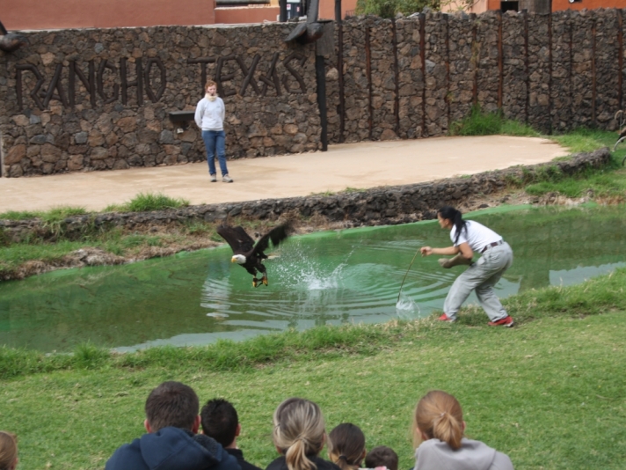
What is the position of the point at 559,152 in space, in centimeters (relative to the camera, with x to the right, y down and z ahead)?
(464, -155, 1563)

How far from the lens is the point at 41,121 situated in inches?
574

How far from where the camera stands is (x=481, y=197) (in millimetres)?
13269

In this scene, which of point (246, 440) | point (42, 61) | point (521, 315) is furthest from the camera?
point (42, 61)

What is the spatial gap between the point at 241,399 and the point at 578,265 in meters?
5.59

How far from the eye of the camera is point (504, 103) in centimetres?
1924

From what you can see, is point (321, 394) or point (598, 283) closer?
point (321, 394)

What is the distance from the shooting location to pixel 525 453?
4.77 meters

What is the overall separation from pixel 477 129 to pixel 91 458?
49.9 ft

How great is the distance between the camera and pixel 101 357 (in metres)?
6.87

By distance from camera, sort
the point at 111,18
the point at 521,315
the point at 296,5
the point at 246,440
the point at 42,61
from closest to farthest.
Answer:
1. the point at 246,440
2. the point at 521,315
3. the point at 42,61
4. the point at 111,18
5. the point at 296,5

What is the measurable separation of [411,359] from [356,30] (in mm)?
12419

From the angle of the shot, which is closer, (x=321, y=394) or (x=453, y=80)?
(x=321, y=394)

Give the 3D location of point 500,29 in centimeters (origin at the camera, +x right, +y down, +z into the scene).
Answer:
(426, -466, 1887)

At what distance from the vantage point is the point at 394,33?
17.9m

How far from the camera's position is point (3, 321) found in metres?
8.70

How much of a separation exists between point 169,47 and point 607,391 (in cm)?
1183

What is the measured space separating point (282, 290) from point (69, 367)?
318 cm

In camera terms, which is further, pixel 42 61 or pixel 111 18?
pixel 111 18

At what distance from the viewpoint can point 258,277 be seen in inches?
393

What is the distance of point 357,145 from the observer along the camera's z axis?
1772cm

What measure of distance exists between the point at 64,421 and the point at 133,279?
15.0 ft

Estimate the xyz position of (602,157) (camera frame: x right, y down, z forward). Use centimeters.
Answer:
(530, -142, 1518)
